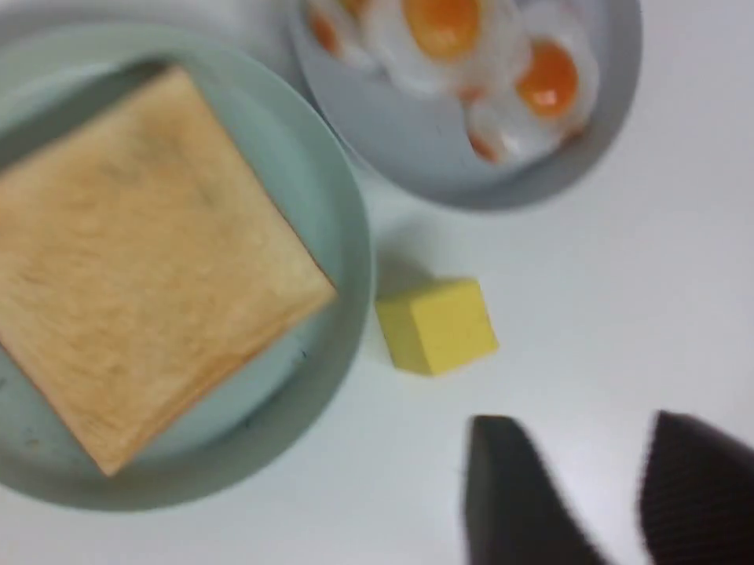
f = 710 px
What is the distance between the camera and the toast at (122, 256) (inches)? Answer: Around 11 in.
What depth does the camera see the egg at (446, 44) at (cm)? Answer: Around 32 cm.
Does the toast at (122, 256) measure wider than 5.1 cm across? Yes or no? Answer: Yes.
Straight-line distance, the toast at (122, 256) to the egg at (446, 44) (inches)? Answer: Around 7 in.
